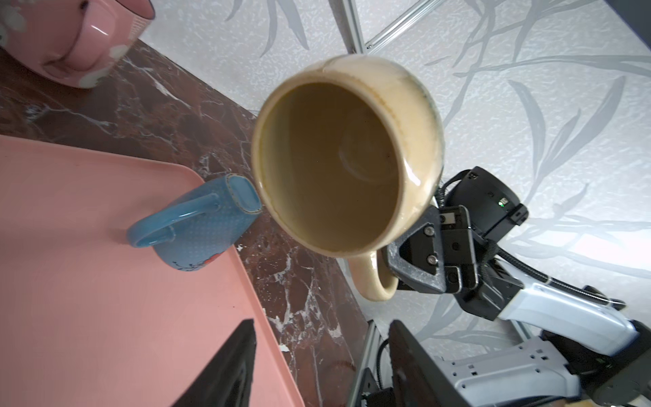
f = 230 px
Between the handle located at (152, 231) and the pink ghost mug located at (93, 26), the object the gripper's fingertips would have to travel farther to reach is the pink ghost mug.
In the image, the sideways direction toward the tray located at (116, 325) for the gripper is left.
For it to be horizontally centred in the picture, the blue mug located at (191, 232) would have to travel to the right.
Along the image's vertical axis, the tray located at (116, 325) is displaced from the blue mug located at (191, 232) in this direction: down.
